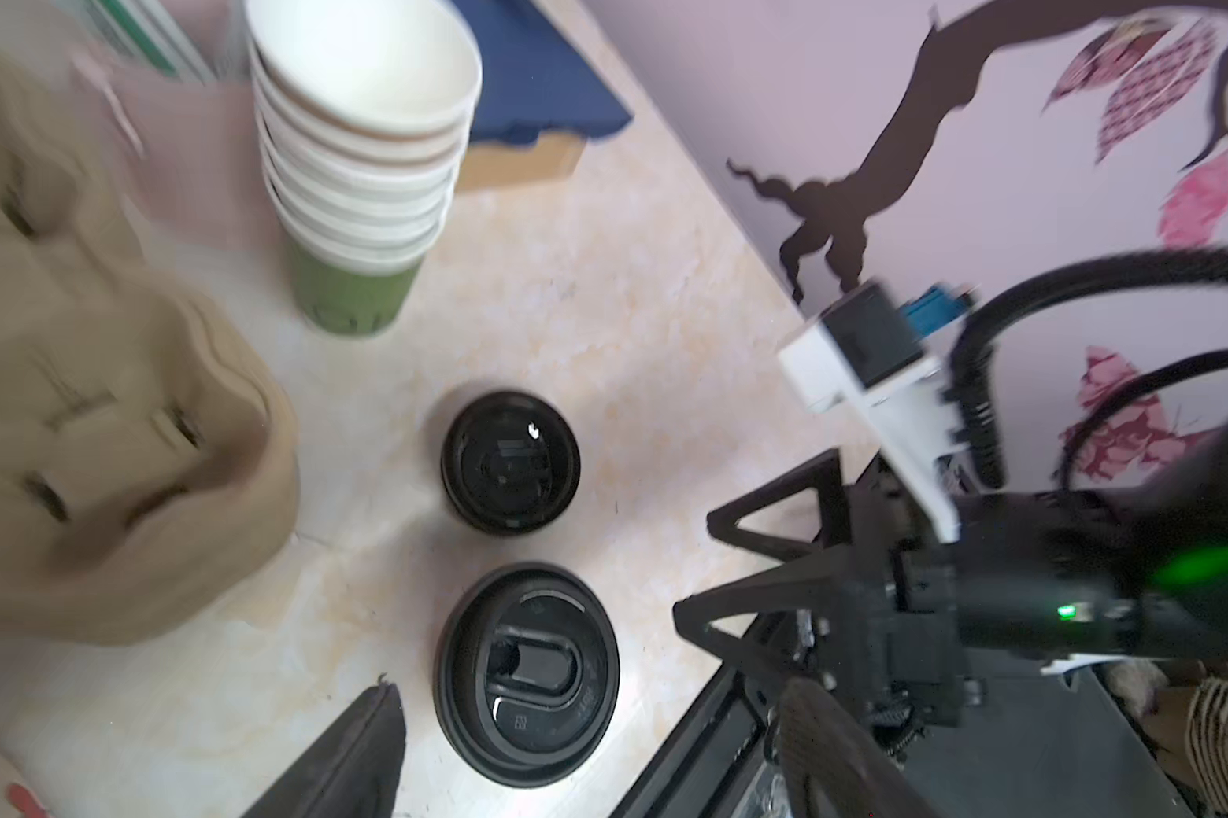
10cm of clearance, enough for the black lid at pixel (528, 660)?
yes

